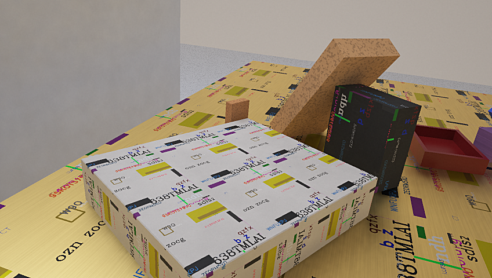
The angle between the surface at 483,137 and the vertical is 0 degrees.
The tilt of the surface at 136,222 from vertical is 1 degree.
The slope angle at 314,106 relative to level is 53 degrees.
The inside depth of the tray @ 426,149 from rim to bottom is 1.9 cm.
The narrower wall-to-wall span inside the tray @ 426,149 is 7.9 cm.
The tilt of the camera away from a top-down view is 66 degrees.
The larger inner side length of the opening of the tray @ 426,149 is 11.3 cm.
